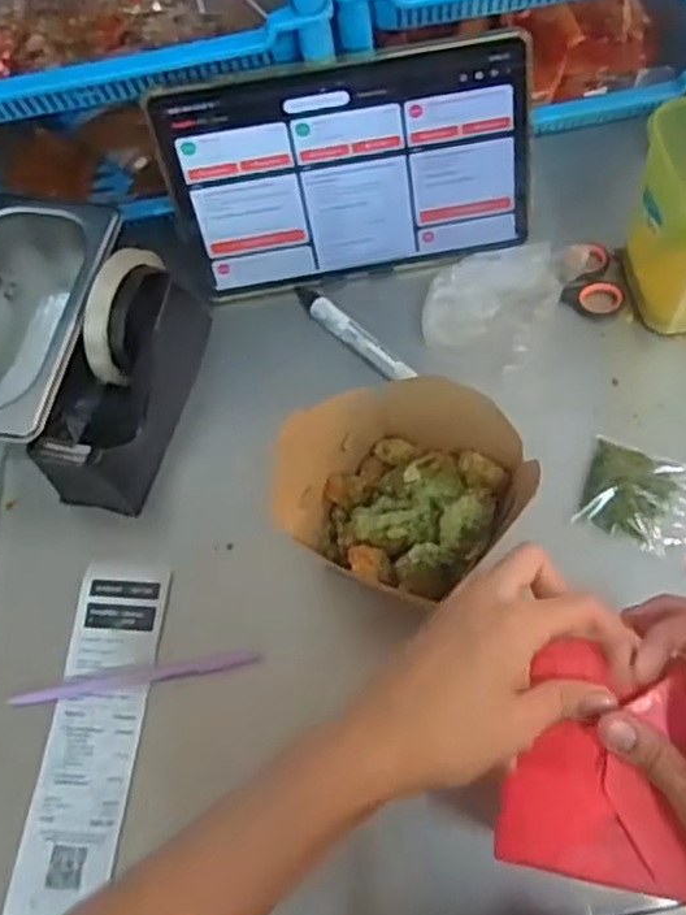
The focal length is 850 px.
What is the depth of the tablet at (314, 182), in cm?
60.2
